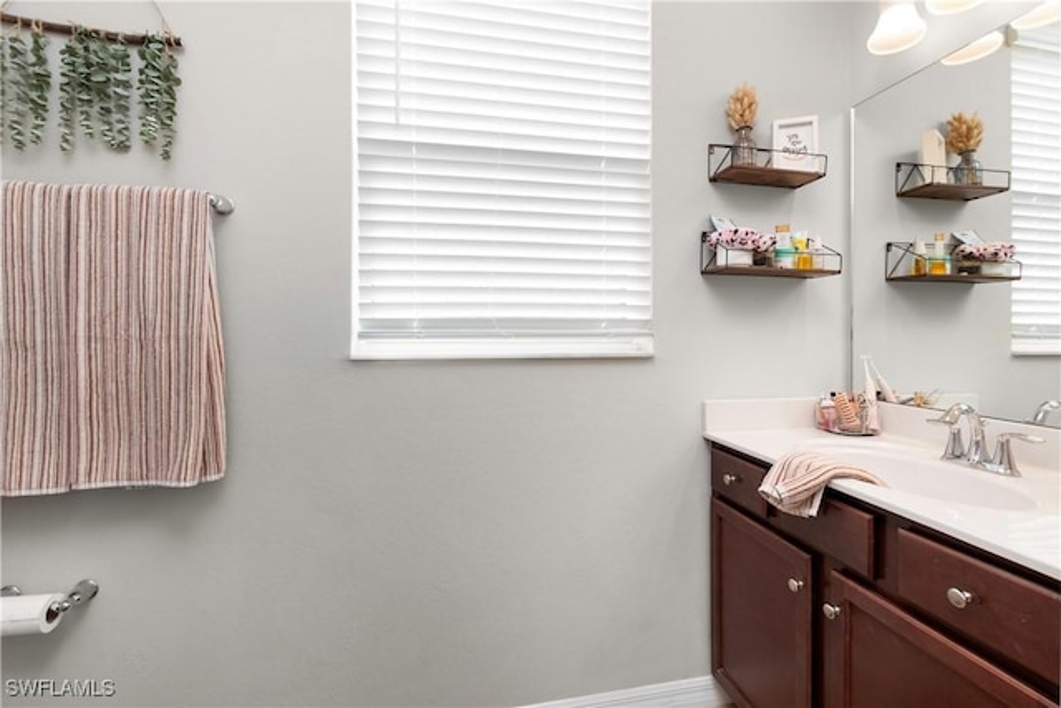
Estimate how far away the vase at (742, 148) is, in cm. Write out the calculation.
Edges: (744, 126), (744, 165)
Physical size ≈ 12.2 cm
Size in pixels = 165 − 126 = 39 px
Focal length ≈ 470 px
Depth = focal length × physical size ÷ size in pixels = 470 × 12.2 ÷ 39 = 147.0 cm
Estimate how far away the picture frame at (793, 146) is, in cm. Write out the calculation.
Edges: (796, 117), (796, 170)
Physical size ≈ 17.0 cm
Size in pixels = 170 − 117 = 53 px
Depth = focal length × physical size ÷ size in pixels = 470 × 17.0 ÷ 53 = 150.8 cm
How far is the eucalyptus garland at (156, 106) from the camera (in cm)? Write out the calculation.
Edges: (164, 40), (161, 159)
Physical size ≈ 29.6 cm
Size in pixels = √((164 − 161)² + (159 − 40)²) = 119 px
Depth = focal length × physical size ÷ size in pixels = 470 × 29.6 ÷ 119 = 116.9 cm
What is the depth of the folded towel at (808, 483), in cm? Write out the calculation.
Edges: (758, 491), (883, 485)
Physical size ≈ 27.3 cm
Size in pixels = √((883 − 758)² + (491 − 485)²) = 125 px
Depth = focal length × physical size ÷ size in pixels = 470 × 27.3 ÷ 125 = 102.6 cm
